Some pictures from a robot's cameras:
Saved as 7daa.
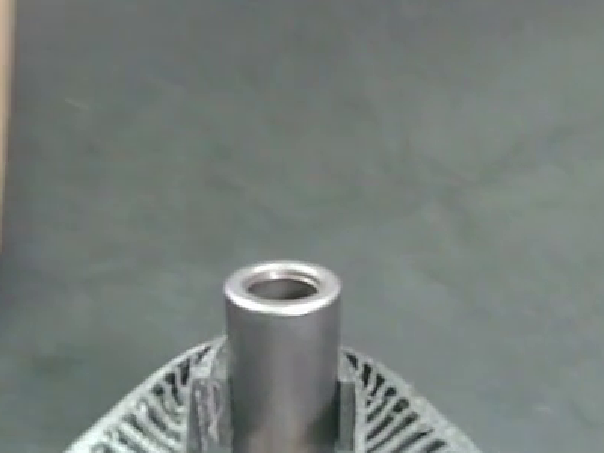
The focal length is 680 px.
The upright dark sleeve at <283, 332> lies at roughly 109 mm from the camera.
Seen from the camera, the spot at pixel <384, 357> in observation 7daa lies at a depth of 226 mm.
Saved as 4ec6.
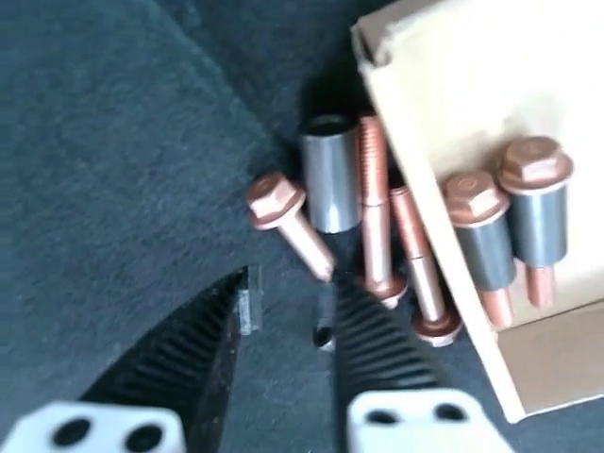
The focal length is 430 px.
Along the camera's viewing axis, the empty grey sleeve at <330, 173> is 133 mm out.
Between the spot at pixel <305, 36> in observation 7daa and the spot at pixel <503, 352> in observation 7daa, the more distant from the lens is the spot at pixel <305, 36> in observation 7daa.
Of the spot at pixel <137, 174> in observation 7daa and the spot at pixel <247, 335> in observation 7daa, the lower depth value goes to the spot at pixel <247, 335> in observation 7daa.
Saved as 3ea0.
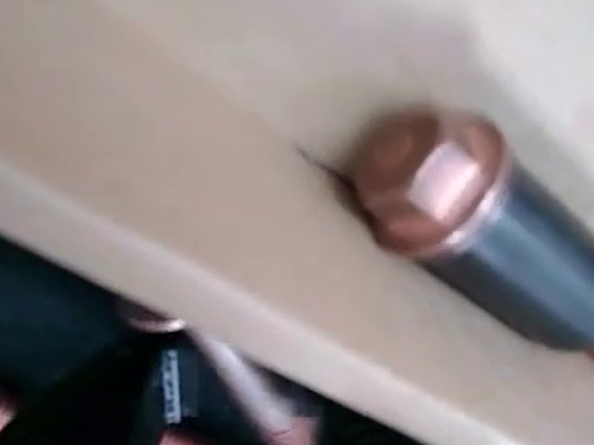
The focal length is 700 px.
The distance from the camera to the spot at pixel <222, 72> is 85 mm.
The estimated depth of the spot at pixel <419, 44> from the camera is 82 mm.
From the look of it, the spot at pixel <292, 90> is 86 mm from the camera.
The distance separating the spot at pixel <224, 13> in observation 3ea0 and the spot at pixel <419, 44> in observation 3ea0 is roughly 23 mm.
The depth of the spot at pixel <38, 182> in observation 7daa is 275 mm.
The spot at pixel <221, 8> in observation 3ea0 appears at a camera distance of 80 mm.
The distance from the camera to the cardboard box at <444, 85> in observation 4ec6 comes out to 126 mm.
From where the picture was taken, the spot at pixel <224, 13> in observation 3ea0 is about 80 mm away.
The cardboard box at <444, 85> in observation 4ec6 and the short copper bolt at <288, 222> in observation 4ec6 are 64 mm apart.
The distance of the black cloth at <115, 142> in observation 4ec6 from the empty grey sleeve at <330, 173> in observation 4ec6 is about 72 mm.
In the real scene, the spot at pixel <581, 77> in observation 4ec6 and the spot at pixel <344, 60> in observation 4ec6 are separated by 68 mm, point to point.
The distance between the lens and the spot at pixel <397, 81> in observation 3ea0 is 85 mm.
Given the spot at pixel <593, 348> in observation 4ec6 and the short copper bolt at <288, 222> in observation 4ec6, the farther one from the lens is the spot at pixel <593, 348> in observation 4ec6.
